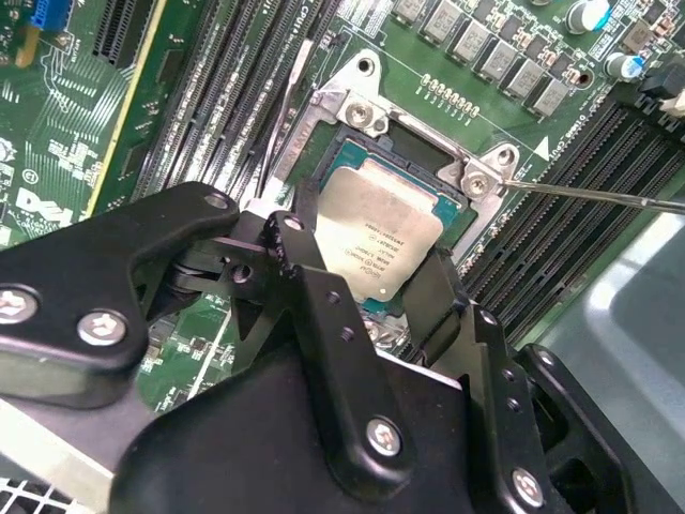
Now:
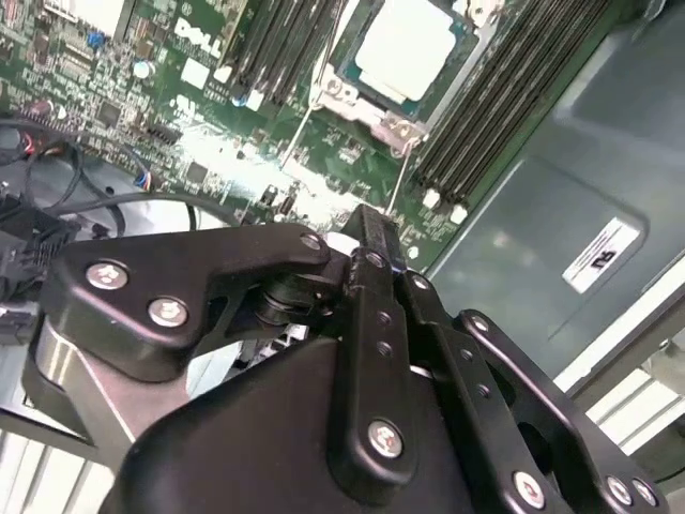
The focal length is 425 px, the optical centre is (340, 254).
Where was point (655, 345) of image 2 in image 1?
out of view
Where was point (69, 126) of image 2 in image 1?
out of view
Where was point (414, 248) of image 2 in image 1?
hidden
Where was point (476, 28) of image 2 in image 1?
[473, 202]
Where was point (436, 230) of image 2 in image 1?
hidden
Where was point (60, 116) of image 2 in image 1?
out of view
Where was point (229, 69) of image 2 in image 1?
hidden
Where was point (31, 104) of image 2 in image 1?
out of view
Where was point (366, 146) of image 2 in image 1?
hidden
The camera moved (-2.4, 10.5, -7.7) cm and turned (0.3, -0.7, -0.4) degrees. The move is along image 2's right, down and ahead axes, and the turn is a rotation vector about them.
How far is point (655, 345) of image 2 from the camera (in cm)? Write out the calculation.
In image 1: out of view, so can't triangulate
Depth ~ 13.5 cm
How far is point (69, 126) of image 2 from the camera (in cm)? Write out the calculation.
In image 1: out of view, so can't triangulate
Depth ~ 25.4 cm
